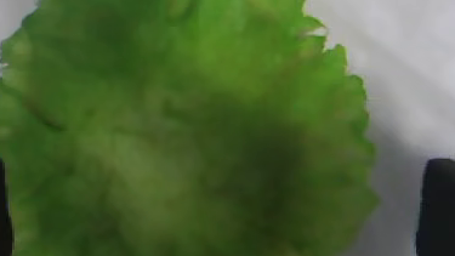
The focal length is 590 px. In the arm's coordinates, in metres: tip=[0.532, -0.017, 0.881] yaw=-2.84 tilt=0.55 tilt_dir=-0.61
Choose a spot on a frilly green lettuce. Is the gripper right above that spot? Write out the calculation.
Frilly green lettuce: pixel (180, 159)
Going straight down, the gripper lands at: (268, 198)
Gap right in the picture ≈ -0.025 m
Gap up in the picture ≈ 0.010 m
Picture right, in the arm's axes = (cos(yaw), sin(yaw)) = (cos(-2.84), sin(-2.84)) = (-0.955, -0.297)
Picture up, in the arm's axes = (-sin(yaw), cos(yaw)) = (0.297, -0.955)
Move = gap right * picture right + gap up * picture up = -0.025 * (-0.955, -0.297) + 0.010 * (0.297, -0.955) = (0.027, -0.002) m
Target = tip + move = (0.532, -0.017) + (0.027, -0.002) = (0.559, -0.019) m
Distance to move = sqrt(0.027^2 + (-0.002)^2) = 0.027 m
Lined up (within 0.02 m)? 0.027 >= 0.02, so no
